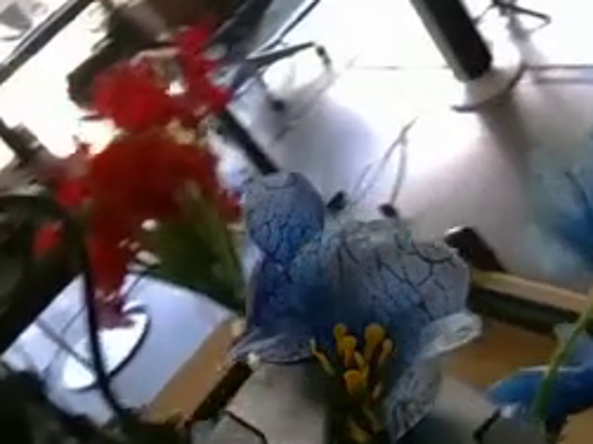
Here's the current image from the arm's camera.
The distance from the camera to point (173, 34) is 2.36 m.
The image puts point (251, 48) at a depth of 3.66 m.
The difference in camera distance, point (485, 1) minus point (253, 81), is -0.68 m.
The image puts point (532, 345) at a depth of 0.63 m.
